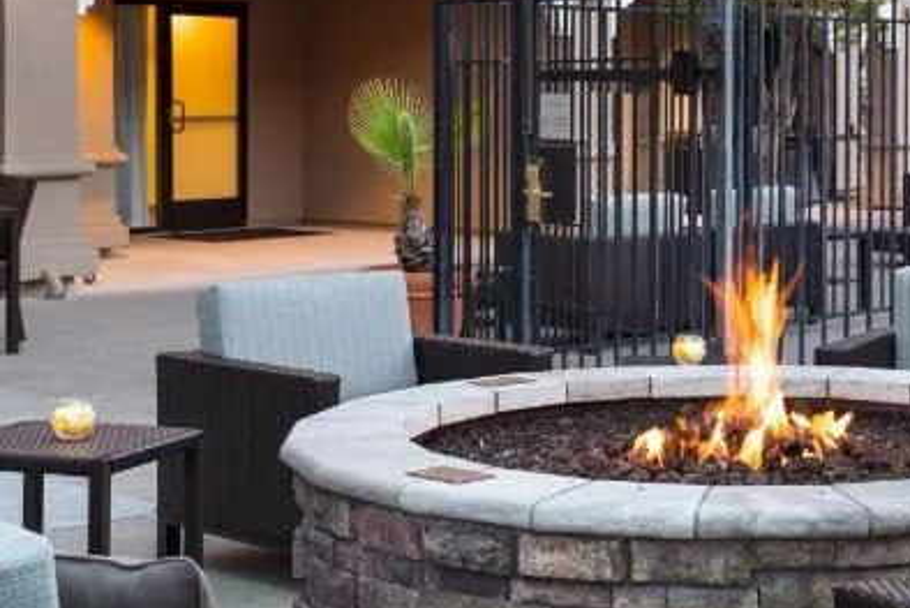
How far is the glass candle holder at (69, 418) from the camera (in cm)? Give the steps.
Opposite edges: (48, 420), (96, 420)
Actual span ≈ 15.2 cm
Apparent span = 96 − 48 = 48 px
Focal length ≈ 2030 px
Distance = focal length × actual span ÷ apparent span = 2030 × 15.2 ÷ 48 = 642.8 cm
